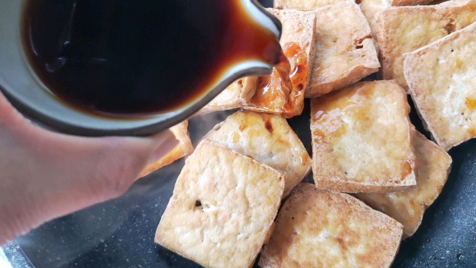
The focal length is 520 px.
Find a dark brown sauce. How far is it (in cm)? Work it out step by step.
Position in the image: (137, 23)
Endpoints: (24, 18), (277, 40)
Size in the image = sqrt((277 - 24)^2 + (40 - 18)^2) = 254 px
Real size ≈ 8.3 cm
Depth = focal length * real size / size in the image = 520 * 8.3 / 254 = 17.0 cm
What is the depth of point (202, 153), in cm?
23.1
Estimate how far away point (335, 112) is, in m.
0.235
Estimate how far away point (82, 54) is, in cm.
16.9
